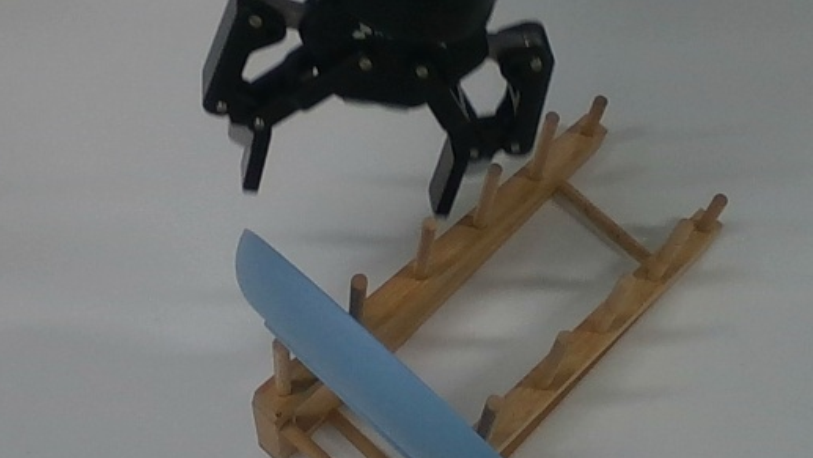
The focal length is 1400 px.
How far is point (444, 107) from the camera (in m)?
0.61
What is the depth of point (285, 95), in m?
0.60
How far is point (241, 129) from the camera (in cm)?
62.5
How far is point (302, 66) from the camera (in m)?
0.62
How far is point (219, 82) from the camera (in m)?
0.60
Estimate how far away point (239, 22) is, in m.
0.58
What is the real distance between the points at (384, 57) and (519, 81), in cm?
6.2
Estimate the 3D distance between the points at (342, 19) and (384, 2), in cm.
3.5
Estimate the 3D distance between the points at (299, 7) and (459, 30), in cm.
7.1
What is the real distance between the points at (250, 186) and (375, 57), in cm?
9.4
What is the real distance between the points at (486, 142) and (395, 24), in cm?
10.3
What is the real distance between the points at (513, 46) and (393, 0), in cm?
7.9
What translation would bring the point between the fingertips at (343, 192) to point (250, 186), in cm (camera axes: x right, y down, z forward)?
-4.2, -0.3, -2.1
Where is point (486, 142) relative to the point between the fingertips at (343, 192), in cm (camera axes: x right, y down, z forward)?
6.6, -2.3, -2.2
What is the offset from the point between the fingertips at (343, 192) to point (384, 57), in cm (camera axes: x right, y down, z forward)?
1.9, -5.7, -6.5
